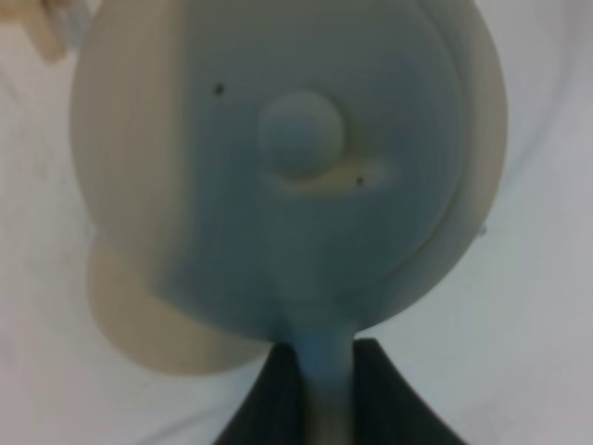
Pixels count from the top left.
Q: What distance separates pixel <561, 298> from the camera in centimetres? Roughly is fine. Just the number.
A: 37
Q: At what distance from the camera does pixel <238, 384> appear in centimetres? Roughly is fine. Just the number.
A: 29
Q: Tell me how far it is between pixel <561, 298> and pixel <469, 284>. (in centimetres) Roughly is fine. Just the number.
A: 8
